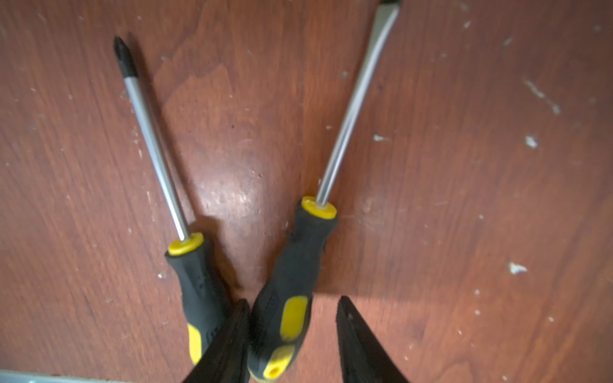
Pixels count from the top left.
* **the black-and-yellow screwdriver handle located at (207, 307) from gripper fingertips:** 4.1 centimeters.
